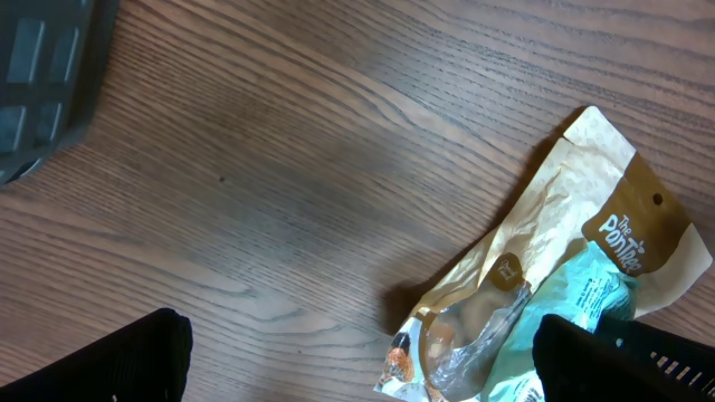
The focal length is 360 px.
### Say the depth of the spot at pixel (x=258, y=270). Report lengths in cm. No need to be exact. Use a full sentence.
From where the picture was taken, the spot at pixel (x=258, y=270) is about 25 cm away.

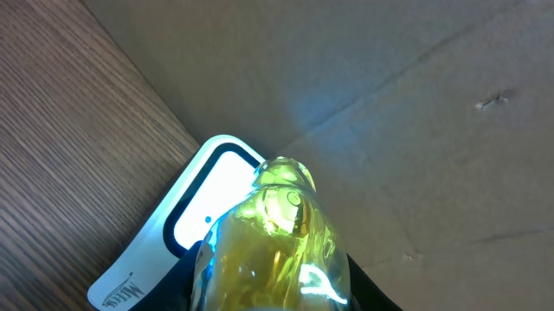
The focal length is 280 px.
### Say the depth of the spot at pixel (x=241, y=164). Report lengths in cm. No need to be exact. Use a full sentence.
From where the picture was taken, the spot at pixel (x=241, y=164) is about 20 cm away.

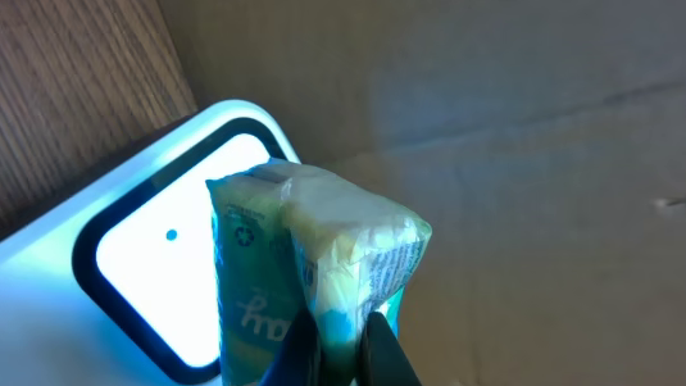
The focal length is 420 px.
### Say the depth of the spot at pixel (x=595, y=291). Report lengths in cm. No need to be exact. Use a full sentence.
From where the picture was taken, the spot at pixel (x=595, y=291) is about 18 cm away.

